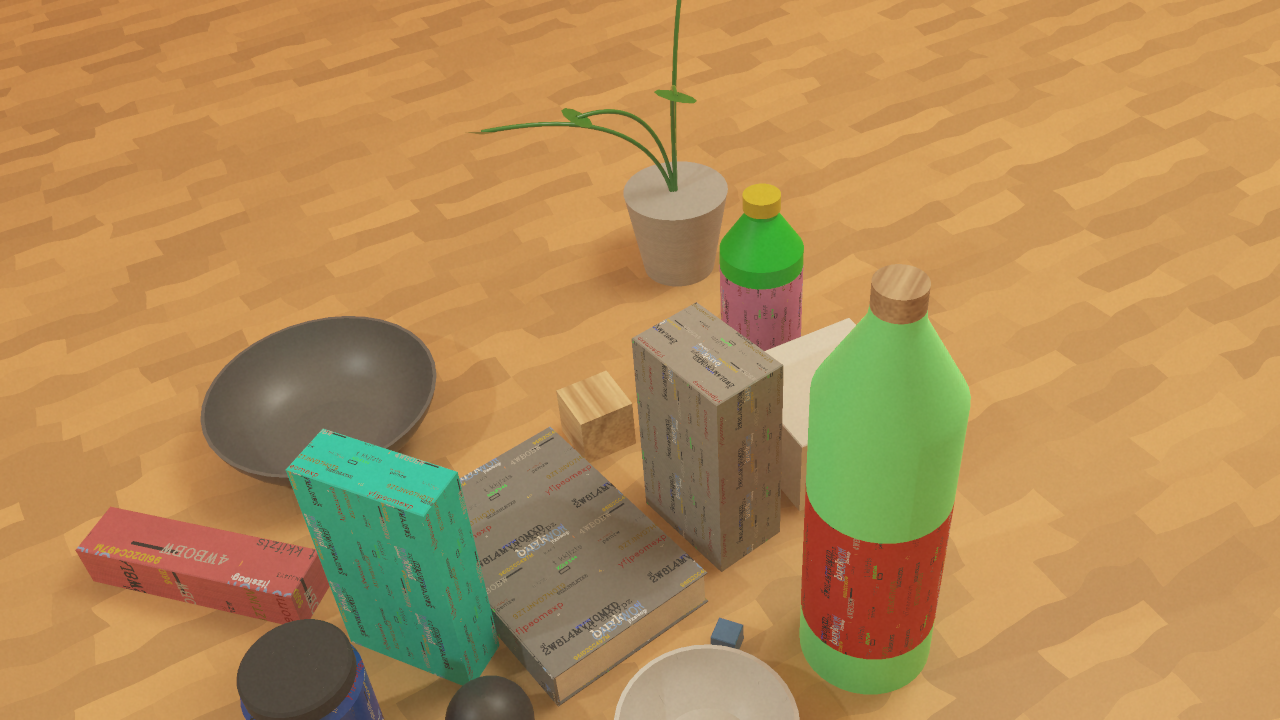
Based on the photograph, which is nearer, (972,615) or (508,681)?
(508,681)

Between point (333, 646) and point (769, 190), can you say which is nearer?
point (333, 646)

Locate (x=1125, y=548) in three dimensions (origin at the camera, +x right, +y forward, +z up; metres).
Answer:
(0.350, 0.866, -0.136)

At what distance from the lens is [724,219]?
1.200 meters

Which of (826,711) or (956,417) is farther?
(826,711)

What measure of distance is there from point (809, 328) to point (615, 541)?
31.2cm

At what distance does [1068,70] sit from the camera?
1.375 metres

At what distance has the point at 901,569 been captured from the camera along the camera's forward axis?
704 millimetres

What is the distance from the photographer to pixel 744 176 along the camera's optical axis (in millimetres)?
1255

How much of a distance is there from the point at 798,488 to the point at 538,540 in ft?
0.647

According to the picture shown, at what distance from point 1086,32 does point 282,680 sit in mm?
1200

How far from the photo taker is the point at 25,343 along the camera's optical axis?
112.3cm

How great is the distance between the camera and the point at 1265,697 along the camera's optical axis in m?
0.771

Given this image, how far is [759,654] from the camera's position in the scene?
0.819m

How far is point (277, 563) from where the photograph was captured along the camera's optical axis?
0.857 m

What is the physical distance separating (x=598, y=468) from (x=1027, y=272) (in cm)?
45.0

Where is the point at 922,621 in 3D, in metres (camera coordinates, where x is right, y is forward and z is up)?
(0.177, 0.754, -0.164)
